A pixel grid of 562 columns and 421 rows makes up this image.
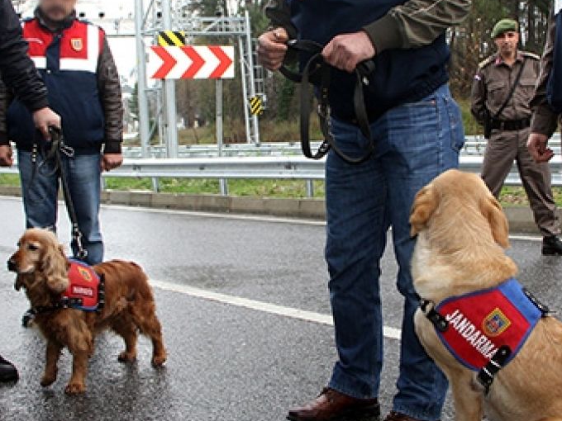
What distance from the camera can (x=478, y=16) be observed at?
112ft

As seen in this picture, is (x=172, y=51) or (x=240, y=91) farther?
(x=240, y=91)

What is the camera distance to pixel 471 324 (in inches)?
101

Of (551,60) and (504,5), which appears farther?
(504,5)

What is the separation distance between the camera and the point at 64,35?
18.5 feet

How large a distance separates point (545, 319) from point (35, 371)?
283 centimetres

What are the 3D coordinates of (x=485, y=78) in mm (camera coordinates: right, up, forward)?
(2101, 1354, 8098)

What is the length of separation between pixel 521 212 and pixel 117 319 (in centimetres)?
568

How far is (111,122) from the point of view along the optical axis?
19.2 feet

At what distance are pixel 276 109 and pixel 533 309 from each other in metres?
44.2

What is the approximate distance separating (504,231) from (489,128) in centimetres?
547

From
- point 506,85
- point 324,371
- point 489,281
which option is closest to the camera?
point 489,281

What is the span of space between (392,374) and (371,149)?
4.30 ft

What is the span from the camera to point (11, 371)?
4209 millimetres

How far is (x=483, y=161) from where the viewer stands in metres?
8.42

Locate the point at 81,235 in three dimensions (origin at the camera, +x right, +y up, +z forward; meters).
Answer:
(-1.39, -0.18, 5.68)

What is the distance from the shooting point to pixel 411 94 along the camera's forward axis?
3.06 m

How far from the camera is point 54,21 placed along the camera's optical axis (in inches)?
221

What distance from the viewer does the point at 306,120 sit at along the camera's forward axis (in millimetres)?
3292

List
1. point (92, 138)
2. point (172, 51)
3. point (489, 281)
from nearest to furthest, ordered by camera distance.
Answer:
1. point (489, 281)
2. point (92, 138)
3. point (172, 51)

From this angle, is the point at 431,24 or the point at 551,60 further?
the point at 551,60

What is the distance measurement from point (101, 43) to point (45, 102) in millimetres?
1335

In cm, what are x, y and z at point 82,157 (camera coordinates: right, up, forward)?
(-138, 37, 566)
